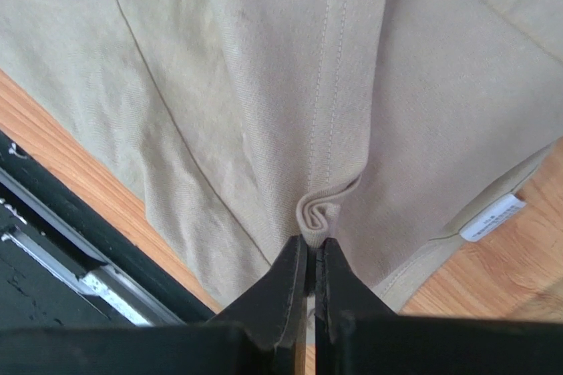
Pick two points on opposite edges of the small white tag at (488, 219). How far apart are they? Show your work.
Physical size ≈ 3.3 cm
Edge pixels: (464, 237), (517, 198)
Size in the image = √((517 - 464)² + (237 - 198)²) = 66 px
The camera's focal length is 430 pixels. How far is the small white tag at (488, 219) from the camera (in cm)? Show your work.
Depth = focal length × physical size / size in the image = 430 × 3.3 / 66 = 21.5 cm
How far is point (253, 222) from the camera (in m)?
0.242
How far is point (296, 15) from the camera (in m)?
0.189
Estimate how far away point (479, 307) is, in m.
0.249
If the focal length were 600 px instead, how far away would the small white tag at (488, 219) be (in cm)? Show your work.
Depth = focal length × physical size / size in the image = 600 × 3.3 / 66 = 30.0 cm
